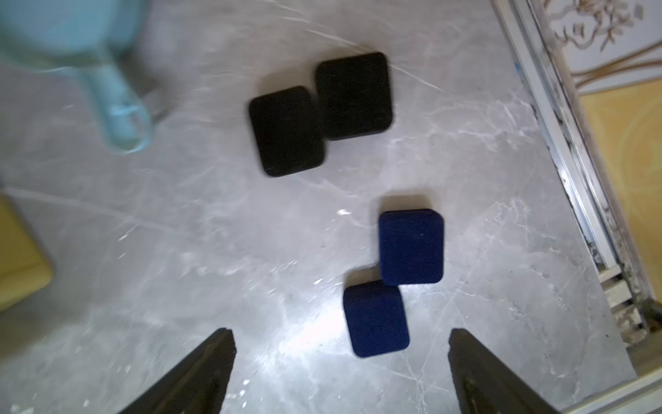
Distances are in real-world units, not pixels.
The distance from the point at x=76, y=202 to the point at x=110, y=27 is 15 cm.
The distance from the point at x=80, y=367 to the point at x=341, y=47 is 39 cm.
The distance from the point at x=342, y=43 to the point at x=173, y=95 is 15 cm.
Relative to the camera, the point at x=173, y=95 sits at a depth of 20 cm.
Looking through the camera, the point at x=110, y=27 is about 17 cm away.
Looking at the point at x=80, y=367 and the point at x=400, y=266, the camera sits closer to the point at x=400, y=266.
